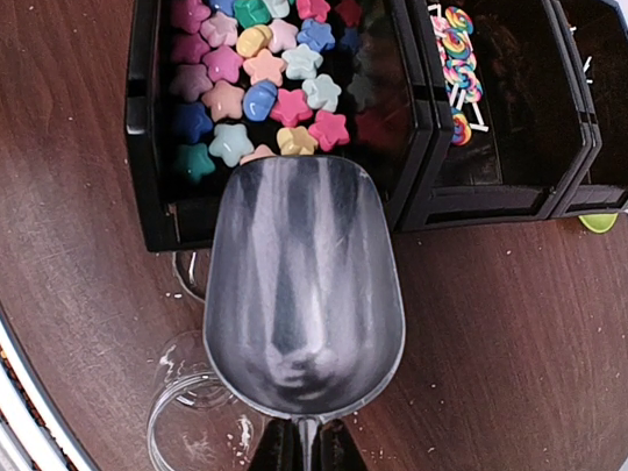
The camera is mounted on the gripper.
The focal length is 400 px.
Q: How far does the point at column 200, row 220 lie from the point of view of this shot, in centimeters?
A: About 16.8 centimeters.
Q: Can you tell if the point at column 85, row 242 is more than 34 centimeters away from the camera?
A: No.
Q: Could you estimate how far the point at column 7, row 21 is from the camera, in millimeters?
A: About 218 millimeters.
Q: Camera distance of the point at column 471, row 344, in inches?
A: About 13.5 inches.
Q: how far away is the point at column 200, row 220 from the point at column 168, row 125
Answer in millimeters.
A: About 56 millimeters.
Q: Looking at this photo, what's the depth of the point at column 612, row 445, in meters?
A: About 0.448 meters.
